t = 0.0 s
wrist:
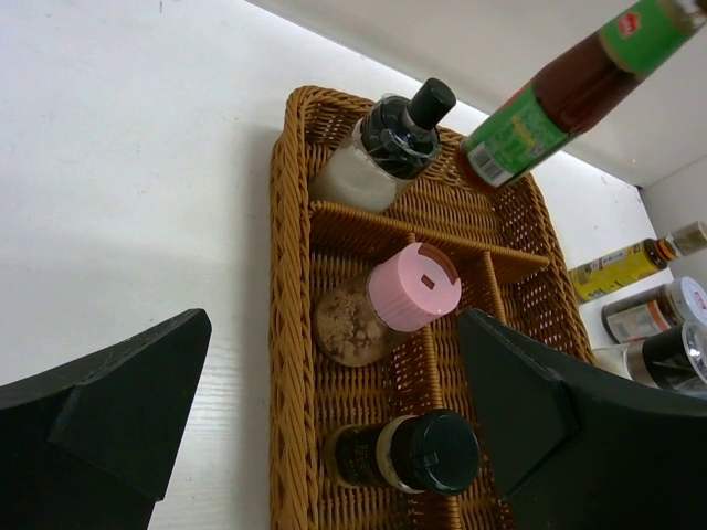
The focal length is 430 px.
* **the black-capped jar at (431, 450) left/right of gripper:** Right
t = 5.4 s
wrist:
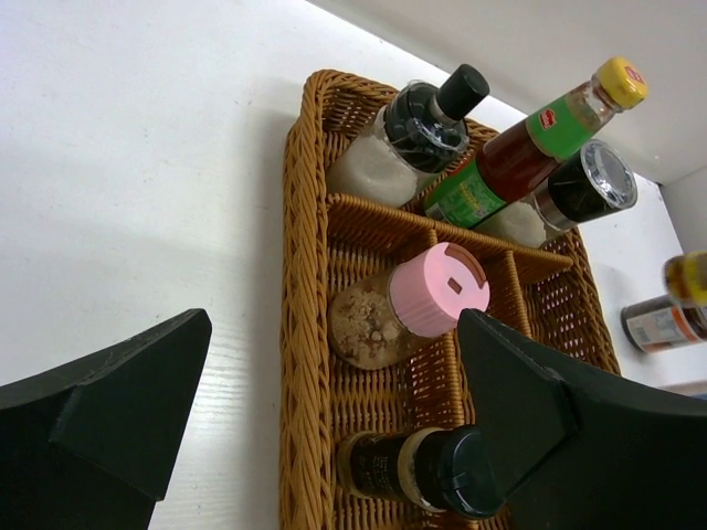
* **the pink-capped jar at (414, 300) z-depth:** 23.3 cm
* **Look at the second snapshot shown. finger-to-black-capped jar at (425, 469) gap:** 10.0 cm
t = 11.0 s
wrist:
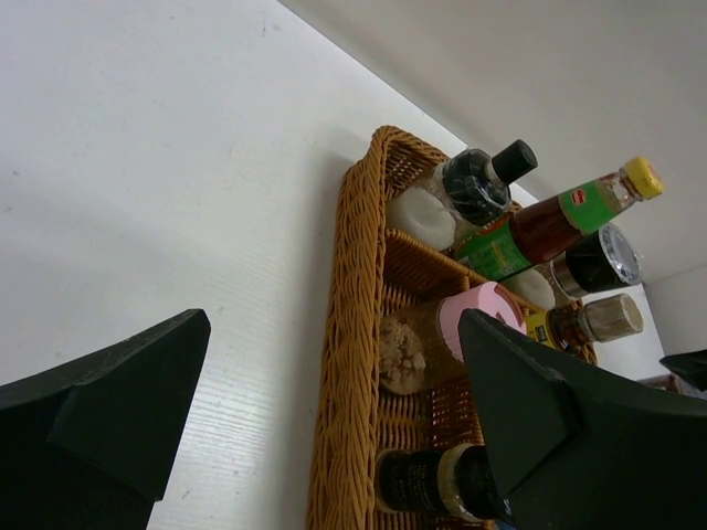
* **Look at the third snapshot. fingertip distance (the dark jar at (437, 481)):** 14.1 cm
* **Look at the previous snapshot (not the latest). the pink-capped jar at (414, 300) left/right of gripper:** Right
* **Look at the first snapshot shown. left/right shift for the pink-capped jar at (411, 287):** Right 4.2 cm
